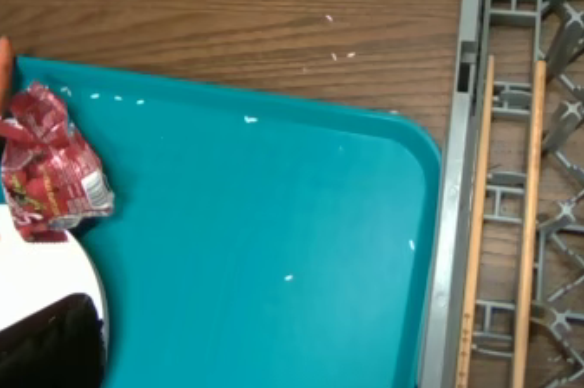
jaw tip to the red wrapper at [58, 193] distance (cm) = 37.6
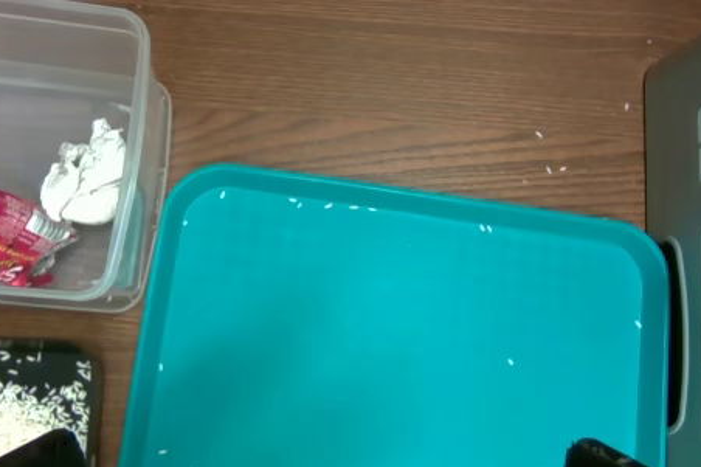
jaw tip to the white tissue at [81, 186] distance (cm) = 33.1
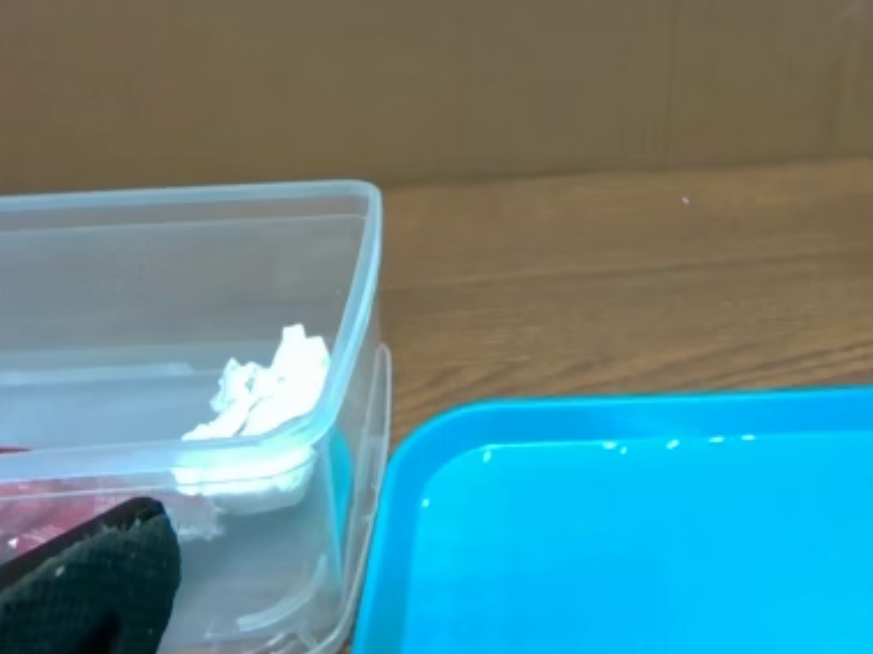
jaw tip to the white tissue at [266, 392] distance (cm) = 24.1
